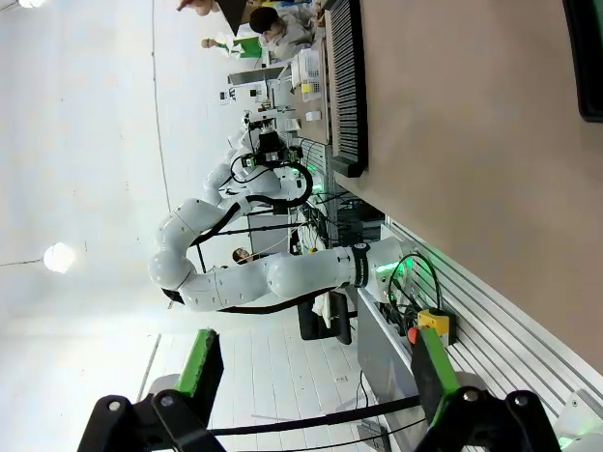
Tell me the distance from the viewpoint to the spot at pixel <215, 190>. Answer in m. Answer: ~2.05 metres
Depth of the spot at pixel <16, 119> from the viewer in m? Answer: ~4.09 metres
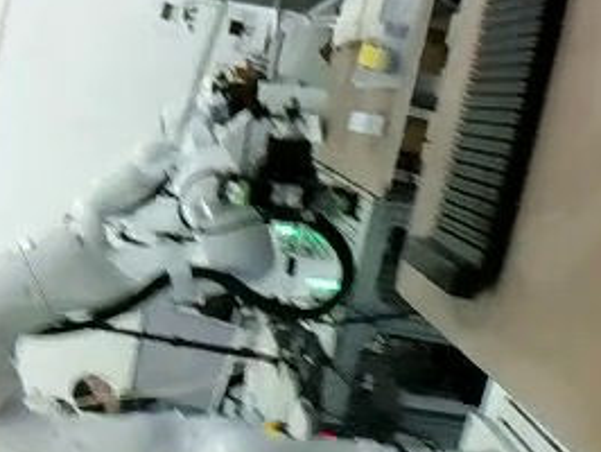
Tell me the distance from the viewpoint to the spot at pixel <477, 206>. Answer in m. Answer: ~0.83 metres
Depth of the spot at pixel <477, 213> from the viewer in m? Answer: ~0.83 metres
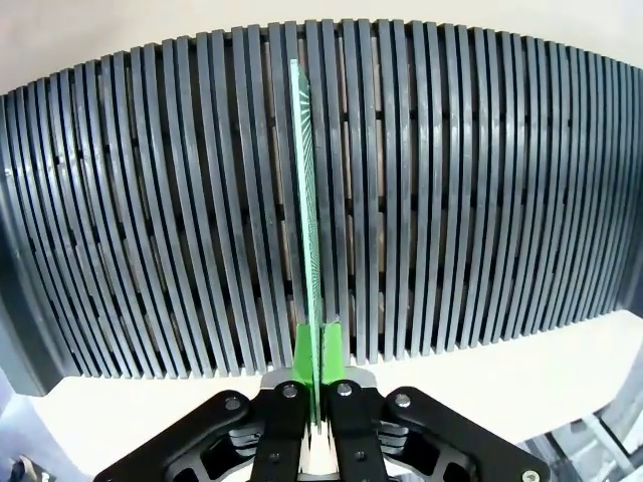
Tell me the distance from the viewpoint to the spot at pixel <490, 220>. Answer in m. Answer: ~0.18 metres
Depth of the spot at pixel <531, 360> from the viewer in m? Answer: ~0.25 metres
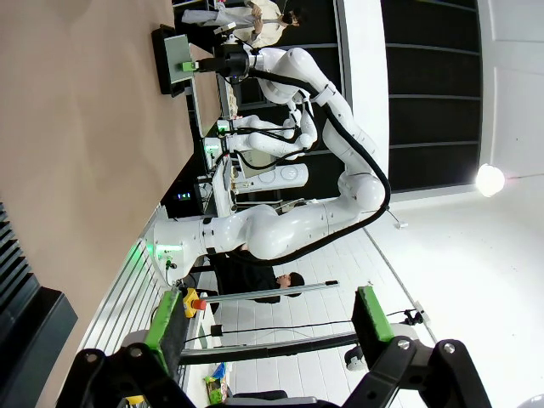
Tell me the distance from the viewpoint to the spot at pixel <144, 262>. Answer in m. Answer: ~0.80 metres
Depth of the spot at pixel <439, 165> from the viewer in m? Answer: ~5.10 metres
